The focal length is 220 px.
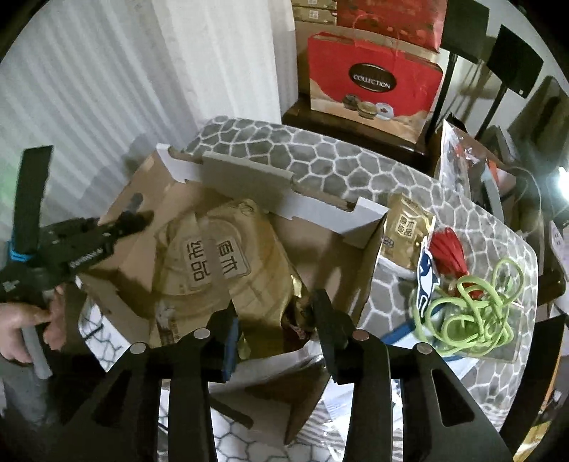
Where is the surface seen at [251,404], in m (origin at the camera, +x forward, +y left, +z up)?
(0.125, 0.020, -0.124)

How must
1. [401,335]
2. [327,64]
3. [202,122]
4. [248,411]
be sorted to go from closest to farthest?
[248,411], [401,335], [202,122], [327,64]

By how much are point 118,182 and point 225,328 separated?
487 millimetres

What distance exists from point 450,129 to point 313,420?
2.354 ft

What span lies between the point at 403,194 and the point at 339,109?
1.489ft

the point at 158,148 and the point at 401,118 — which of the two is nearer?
the point at 158,148

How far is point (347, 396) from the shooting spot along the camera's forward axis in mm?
143

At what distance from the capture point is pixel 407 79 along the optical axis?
0.340 metres

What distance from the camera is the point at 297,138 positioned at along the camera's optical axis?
0.268 metres

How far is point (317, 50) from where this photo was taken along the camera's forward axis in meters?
0.374

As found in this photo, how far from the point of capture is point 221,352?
2.79 inches

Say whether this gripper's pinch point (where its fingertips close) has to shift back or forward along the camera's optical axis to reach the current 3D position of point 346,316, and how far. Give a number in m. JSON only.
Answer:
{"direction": "back", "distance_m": 0.039}

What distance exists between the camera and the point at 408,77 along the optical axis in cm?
33.5

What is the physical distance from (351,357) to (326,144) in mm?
252

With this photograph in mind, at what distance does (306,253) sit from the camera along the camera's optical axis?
20.2cm

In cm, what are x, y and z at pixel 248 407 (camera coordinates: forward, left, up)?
(11.9, 2.2, -12.1)

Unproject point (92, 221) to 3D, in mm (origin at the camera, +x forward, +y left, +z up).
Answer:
(174, 203, 15)

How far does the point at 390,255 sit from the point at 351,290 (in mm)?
47

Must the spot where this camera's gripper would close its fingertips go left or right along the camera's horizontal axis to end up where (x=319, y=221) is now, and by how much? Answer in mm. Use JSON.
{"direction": "right", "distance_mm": 34}

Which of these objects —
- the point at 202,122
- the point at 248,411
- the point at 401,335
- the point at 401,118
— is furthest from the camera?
the point at 401,118

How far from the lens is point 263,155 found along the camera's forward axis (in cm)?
26.2

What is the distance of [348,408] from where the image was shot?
138 millimetres

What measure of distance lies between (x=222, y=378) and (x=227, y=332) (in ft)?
0.067

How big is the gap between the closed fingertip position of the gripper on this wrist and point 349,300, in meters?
0.074

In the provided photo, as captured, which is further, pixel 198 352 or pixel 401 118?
pixel 401 118

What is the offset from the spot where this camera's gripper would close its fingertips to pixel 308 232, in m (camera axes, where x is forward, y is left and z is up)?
(0.080, -0.027, 0.039)
